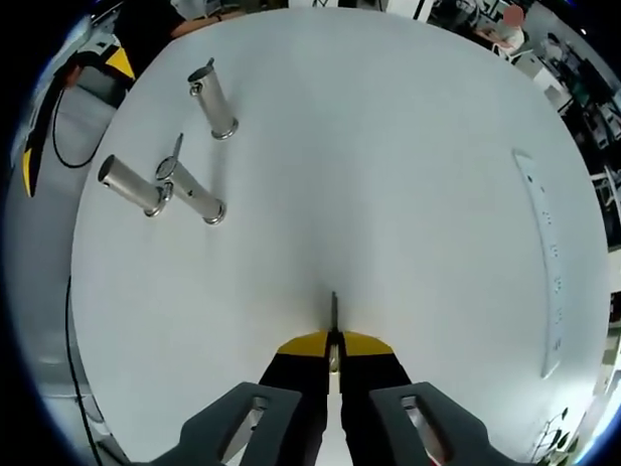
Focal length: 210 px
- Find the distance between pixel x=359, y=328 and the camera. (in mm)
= 120
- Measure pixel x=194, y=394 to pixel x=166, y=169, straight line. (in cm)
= 15.2
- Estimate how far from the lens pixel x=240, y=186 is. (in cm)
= 14.6
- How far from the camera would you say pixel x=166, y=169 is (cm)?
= 8.0
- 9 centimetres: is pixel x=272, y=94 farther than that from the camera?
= yes
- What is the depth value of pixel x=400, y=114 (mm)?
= 164
